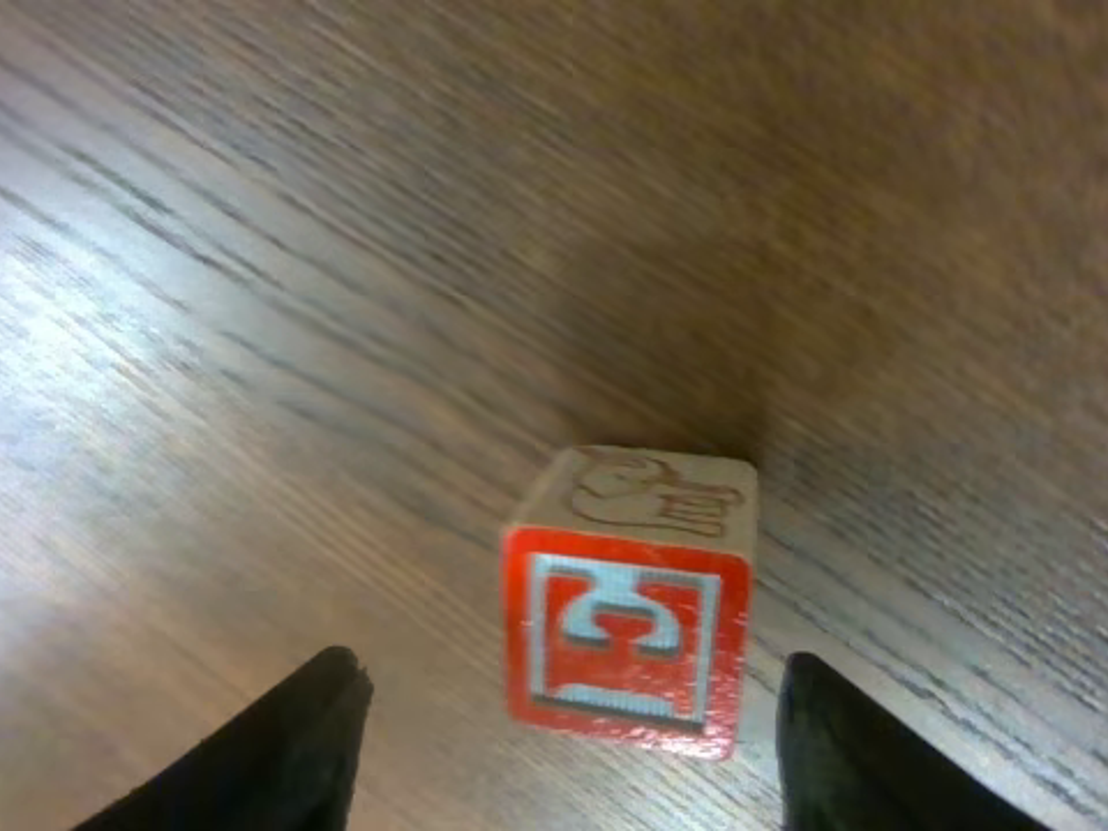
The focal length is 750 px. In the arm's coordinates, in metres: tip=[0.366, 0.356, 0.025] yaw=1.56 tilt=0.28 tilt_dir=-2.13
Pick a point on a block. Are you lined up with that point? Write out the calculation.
Block: at (631, 532)
Going straight down, the gripper lands at: (568, 678)
Gap right in the image ≈ 0.007 m
Gap up in the image ≈ 0.020 m
Image right, in the arm's axes = (cos(yaw), sin(yaw)) = (cos(1.56), sin(1.56)) = (0.011, 1.000)
Image up, in the arm's axes = (-sin(yaw), cos(yaw)) = (-1.000, 0.011)
Move = gap right * image right + gap up * image up = 0.007 * (0.011, 1.000) + 0.020 * (-1.000, 0.011) = (-0.020, 0.007) m
Target = tip + move = (0.366, 0.356) + (-0.020, 0.007) = (0.346, 0.363) m
Distance to move = sqrt((-0.020)^2 + 0.007^2) = 0.021 m
Lined up (within 0.02 m)? 0.021 >= 0.02, so no
